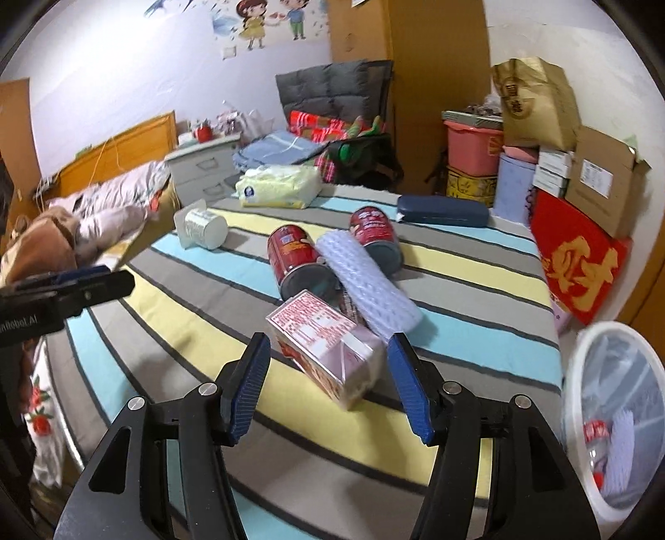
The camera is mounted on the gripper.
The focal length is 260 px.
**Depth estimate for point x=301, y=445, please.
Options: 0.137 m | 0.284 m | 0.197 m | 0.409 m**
0.137 m

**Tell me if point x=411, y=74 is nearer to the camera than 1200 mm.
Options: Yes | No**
Yes

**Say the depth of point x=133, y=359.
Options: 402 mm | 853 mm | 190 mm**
190 mm

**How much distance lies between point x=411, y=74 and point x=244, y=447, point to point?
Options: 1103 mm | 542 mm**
1103 mm

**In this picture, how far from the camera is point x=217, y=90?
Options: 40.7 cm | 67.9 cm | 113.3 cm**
113.3 cm

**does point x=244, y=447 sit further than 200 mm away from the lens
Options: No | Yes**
No

